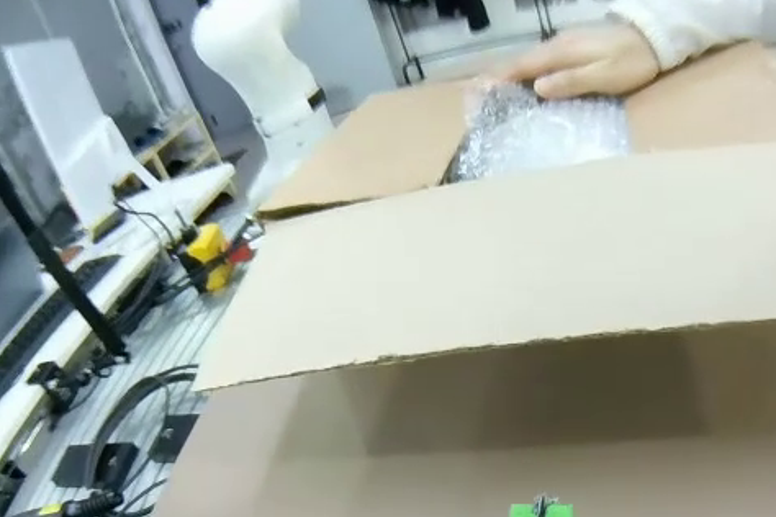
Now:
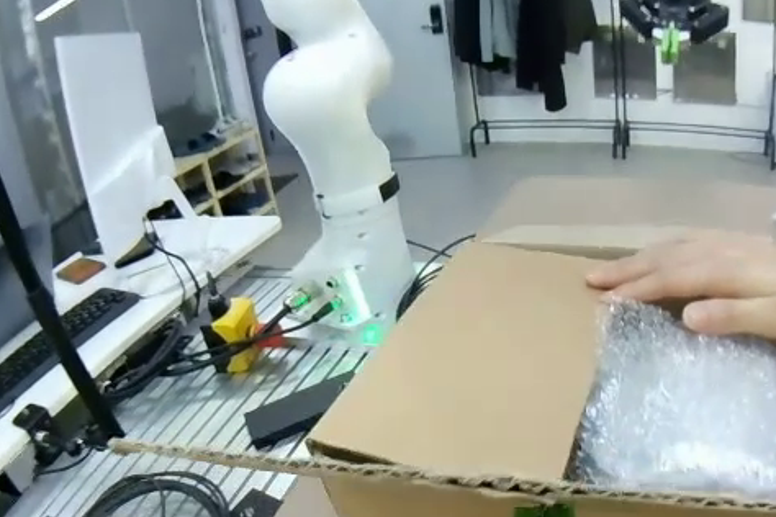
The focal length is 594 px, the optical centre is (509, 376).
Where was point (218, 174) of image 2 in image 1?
[170, 163]
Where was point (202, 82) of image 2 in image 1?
[135, 84]
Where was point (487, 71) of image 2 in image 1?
[407, 9]
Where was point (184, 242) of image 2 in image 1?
[151, 204]
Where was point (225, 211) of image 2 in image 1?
hidden
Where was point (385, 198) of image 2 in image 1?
[315, 108]
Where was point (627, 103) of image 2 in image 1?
[549, 11]
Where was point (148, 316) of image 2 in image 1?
[130, 268]
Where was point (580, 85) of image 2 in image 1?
[499, 2]
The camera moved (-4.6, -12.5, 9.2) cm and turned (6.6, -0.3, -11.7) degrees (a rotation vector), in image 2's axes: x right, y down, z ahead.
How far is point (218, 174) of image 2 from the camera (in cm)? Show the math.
In image 1: (170, 163)
Lens distortion: too large to triangulate
Depth ≈ 298.4 cm
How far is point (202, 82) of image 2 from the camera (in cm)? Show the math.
In image 1: (135, 84)
Lens distortion: too large to triangulate
Depth ≈ 289.6 cm
